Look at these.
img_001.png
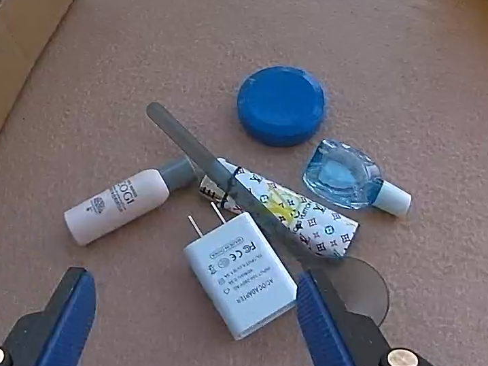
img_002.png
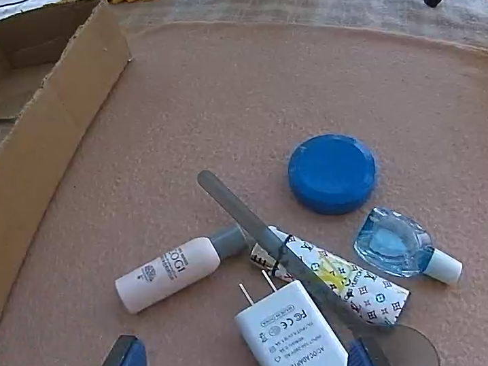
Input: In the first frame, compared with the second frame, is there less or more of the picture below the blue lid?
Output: more
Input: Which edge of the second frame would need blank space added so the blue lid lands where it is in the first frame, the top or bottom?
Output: bottom
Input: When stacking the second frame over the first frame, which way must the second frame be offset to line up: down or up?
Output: up
